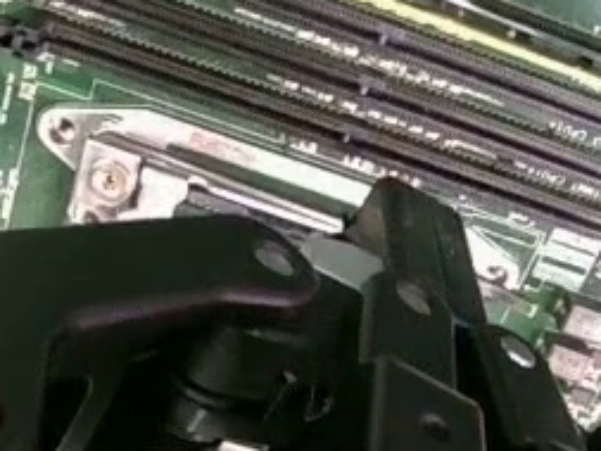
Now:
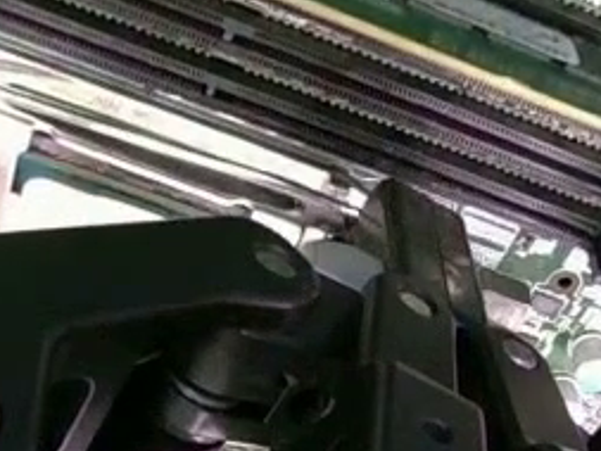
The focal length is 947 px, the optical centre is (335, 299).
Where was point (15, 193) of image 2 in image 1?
hidden
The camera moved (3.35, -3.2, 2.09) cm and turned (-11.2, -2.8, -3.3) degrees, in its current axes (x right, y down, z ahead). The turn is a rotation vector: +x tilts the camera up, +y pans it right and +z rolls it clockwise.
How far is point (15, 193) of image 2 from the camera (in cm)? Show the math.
Same point in image 1: hidden, so can't triangulate
Depth by eye ≈ 16.6 cm
